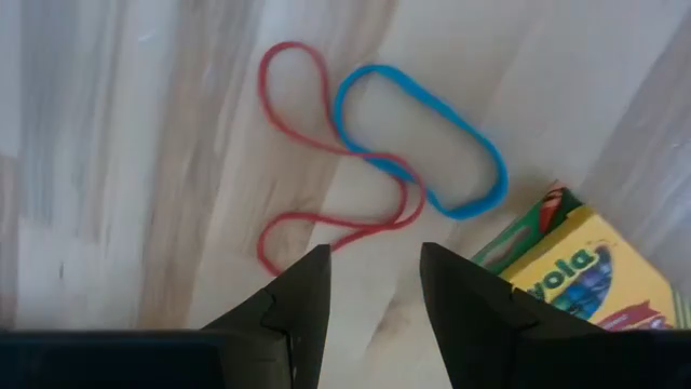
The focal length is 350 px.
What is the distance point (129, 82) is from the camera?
136mm

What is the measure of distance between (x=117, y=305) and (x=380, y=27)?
17.8 cm

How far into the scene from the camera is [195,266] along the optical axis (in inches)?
6.34

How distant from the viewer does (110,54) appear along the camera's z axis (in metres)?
0.133

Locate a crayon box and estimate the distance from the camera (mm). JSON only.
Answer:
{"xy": [579, 269], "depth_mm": 129}

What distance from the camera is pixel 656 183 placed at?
12.9cm

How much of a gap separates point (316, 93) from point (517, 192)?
8.6cm

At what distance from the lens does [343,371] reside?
17.3 centimetres

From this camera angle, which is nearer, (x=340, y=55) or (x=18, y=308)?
(x=340, y=55)

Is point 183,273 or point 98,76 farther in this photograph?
point 183,273

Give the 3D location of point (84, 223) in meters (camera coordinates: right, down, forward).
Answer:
(-0.121, 0.012, 0.159)

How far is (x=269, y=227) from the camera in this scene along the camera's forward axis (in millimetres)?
151

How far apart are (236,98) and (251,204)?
43 millimetres

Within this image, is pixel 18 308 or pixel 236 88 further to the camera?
pixel 18 308

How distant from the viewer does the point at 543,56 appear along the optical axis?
11.9cm

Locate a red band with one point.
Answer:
(325, 146)

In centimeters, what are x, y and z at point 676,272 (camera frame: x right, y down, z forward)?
(13.3, 3.0, 14.0)

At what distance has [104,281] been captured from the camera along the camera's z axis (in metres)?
0.169
